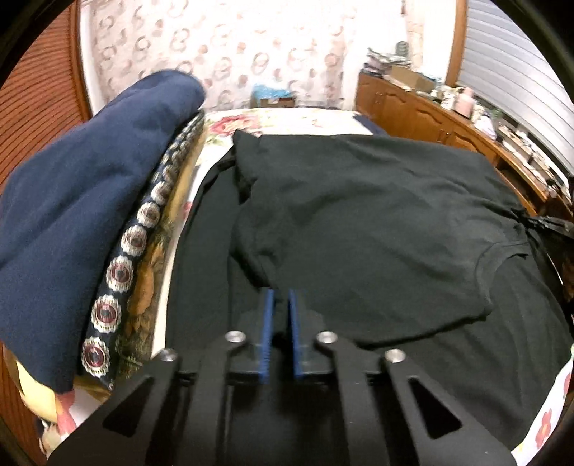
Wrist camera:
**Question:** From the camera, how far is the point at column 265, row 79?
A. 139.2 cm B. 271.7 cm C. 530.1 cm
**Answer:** A. 139.2 cm

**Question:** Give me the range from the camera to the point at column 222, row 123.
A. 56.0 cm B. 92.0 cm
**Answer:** B. 92.0 cm

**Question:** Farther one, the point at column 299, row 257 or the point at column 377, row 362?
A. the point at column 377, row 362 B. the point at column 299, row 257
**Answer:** B. the point at column 299, row 257

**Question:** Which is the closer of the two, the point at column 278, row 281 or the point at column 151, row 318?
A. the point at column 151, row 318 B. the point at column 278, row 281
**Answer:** A. the point at column 151, row 318

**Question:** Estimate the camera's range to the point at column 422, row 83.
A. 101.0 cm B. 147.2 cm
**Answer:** A. 101.0 cm

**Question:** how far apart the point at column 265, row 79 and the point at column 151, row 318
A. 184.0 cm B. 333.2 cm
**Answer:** A. 184.0 cm

